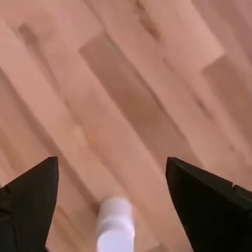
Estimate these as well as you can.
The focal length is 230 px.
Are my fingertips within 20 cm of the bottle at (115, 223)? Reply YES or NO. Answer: YES.
